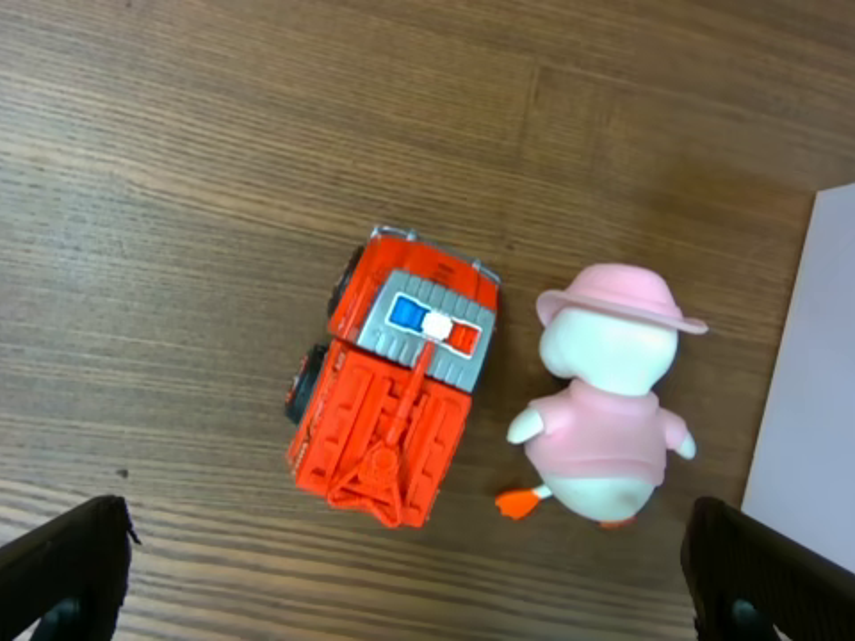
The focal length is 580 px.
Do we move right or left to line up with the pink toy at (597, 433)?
right
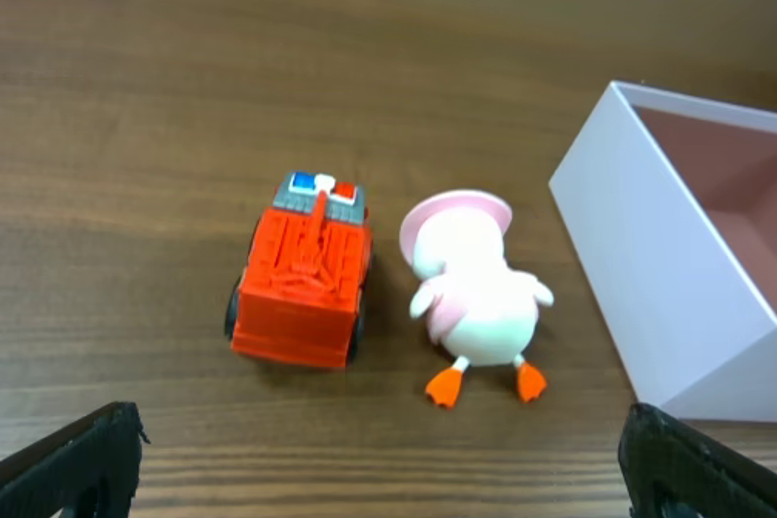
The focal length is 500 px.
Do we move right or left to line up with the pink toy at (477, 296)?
right
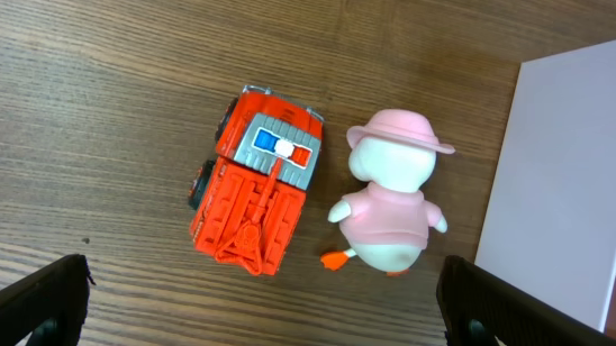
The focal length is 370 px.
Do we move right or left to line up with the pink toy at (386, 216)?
right
